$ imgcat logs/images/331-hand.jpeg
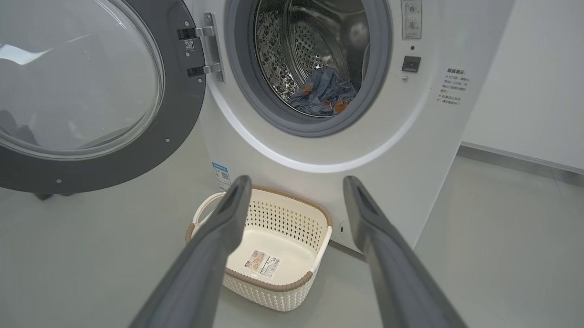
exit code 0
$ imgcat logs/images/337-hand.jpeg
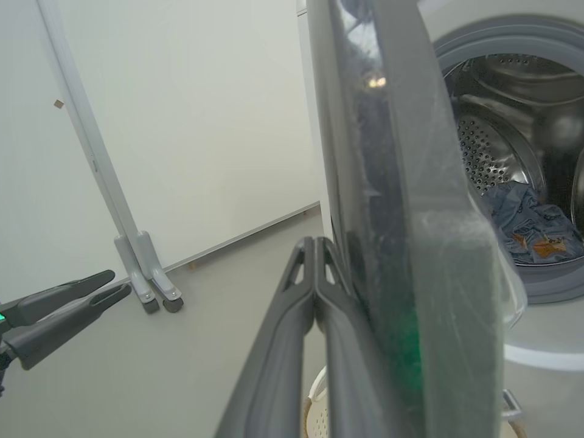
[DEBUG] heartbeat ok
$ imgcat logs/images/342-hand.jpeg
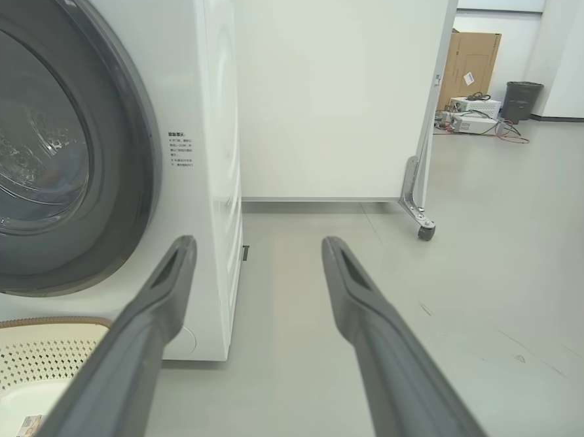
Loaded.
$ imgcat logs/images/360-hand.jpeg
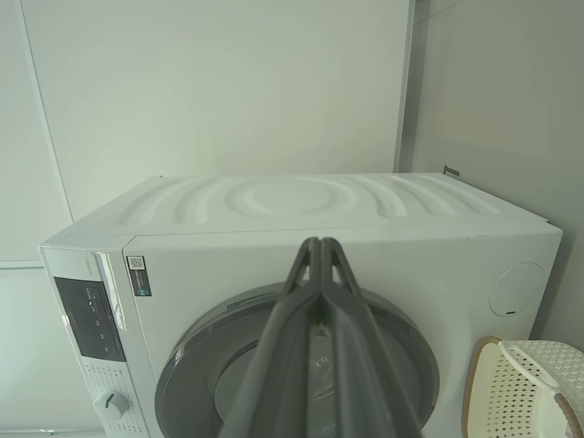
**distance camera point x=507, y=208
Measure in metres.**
Approximately 0.517 m.

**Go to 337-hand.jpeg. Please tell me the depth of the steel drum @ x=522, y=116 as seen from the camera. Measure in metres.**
Roughly 0.560 m from the viewpoint.

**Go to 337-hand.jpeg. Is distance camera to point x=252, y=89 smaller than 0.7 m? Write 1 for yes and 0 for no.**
0

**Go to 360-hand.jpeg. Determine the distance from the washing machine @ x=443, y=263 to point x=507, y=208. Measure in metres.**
Just about 0.188 m.

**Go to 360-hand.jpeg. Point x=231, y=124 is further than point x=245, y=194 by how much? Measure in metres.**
It's 0.369 m deeper.

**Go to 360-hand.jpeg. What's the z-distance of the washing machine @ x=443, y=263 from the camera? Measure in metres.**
It's roughly 0.449 m from the lens.

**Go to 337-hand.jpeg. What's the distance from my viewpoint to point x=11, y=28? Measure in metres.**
0.685 m from the camera.

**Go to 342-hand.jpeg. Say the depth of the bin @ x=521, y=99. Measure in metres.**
Looks like 2.402 m.

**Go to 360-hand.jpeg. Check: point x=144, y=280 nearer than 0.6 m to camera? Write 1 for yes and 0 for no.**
1

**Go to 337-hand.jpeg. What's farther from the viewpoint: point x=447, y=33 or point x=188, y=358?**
That would be point x=188, y=358.

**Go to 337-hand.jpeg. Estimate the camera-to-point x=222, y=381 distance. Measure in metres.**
The camera is 0.692 m from point x=222, y=381.

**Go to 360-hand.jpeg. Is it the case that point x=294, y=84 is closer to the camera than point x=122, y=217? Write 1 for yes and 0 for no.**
0

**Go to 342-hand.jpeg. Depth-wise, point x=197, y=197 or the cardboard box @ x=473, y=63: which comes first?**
Closer: point x=197, y=197

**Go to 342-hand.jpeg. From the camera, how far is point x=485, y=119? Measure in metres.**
About 2.353 m.

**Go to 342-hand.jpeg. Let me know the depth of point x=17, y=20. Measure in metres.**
0.298 m or so.

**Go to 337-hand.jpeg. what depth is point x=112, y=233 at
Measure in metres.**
It's roughly 0.930 m from the lens.

